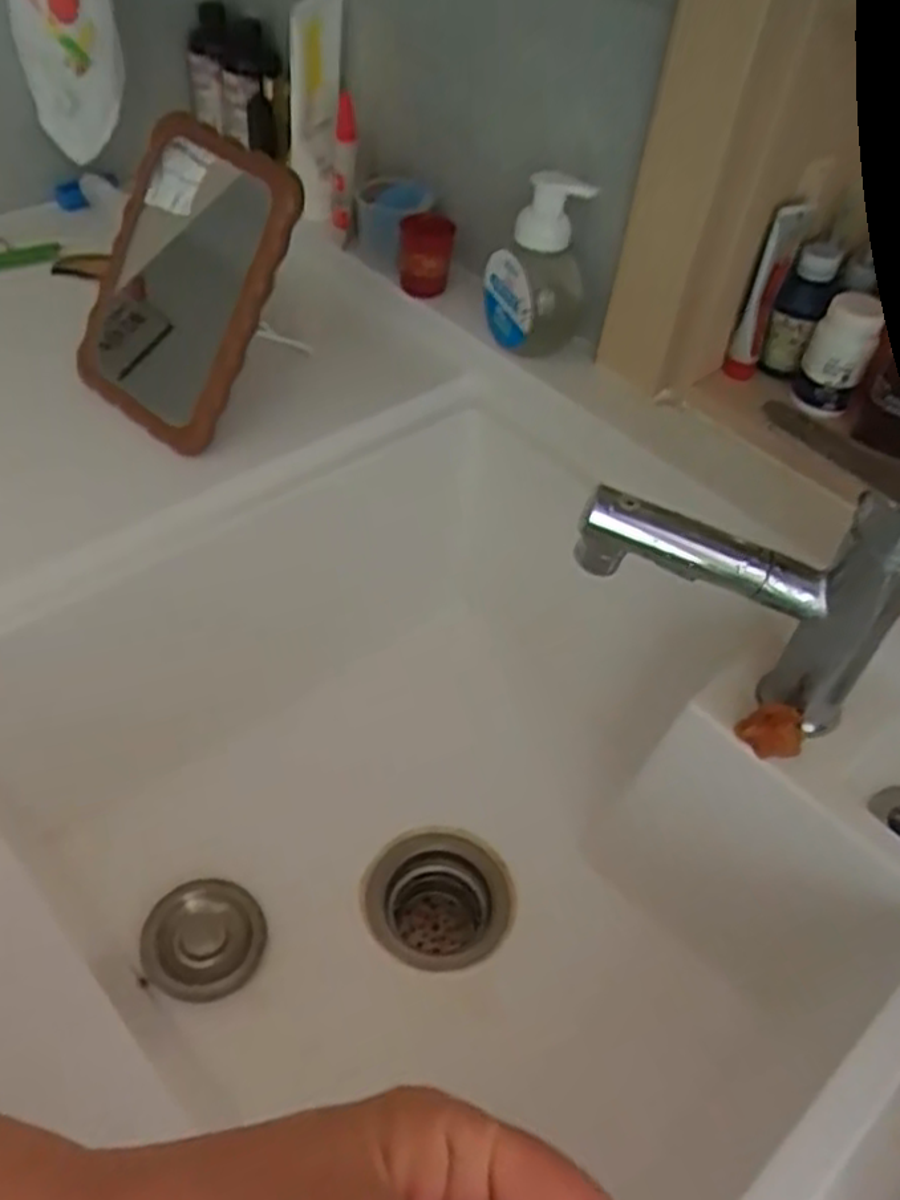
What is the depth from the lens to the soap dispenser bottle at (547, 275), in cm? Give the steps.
Opposite edges: (552, 170), (527, 356)
Actual size across the view: about 14.9 cm
Size in the image = sqrt((552 - 527)^2 + (356 - 170)^2) = 188 px
Focal length: about 920 px
Depth = focal length * actual size / size in the image = 920 * 14.9 / 188 = 72.9 cm
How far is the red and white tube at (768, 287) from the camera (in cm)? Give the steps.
Opposite edges: (799, 200), (736, 379)
Actual size across the view: about 14.1 cm
Size in the image = sqrt((799 - 736)^2 + (379 - 200)^2) = 190 px
Depth = focal length * actual size / size in the image = 920 * 14.1 / 190 = 68.3 cm
